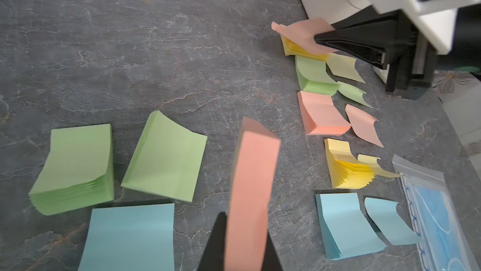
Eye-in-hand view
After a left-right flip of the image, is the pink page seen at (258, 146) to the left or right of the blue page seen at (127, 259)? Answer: left
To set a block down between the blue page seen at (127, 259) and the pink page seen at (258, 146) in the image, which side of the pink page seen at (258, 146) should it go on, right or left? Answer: left
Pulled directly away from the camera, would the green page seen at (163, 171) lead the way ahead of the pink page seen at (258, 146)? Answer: yes
